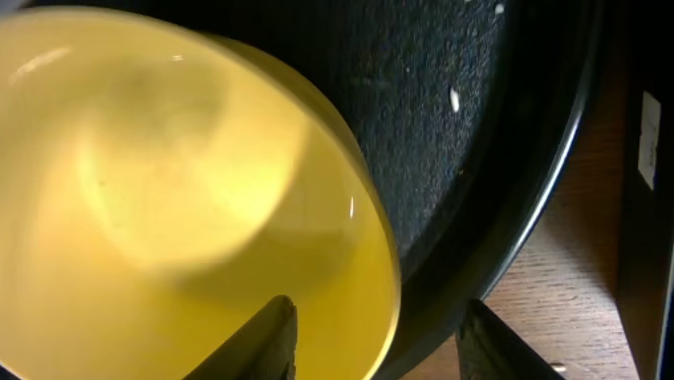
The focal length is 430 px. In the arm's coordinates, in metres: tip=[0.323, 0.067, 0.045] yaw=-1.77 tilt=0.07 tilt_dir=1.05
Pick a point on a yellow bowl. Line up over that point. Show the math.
Yellow bowl: pixel (167, 199)
Where the gripper would land: (376, 290)
Offset right in the picture ≈ -0.072 m
Offset up in the picture ≈ 0.001 m
Picture right, in the arm's axes = (cos(yaw), sin(yaw)) = (cos(-1.77), sin(-1.77)) = (-0.198, -0.980)
Picture up, in the arm's axes = (-sin(yaw), cos(yaw)) = (0.980, -0.198)
Move = offset right × picture right + offset up × picture up = -0.072 × (-0.198, -0.980) + 0.001 × (0.980, -0.198) = (0.015, 0.070) m
Target = tip + move = (0.323, 0.067) + (0.015, 0.070) = (0.338, 0.137) m
Distance to move = √(0.015² + 0.070²) = 0.072 m
Lined up before the move (within 0.02 m)? 0.072 ≥ 0.02, so no
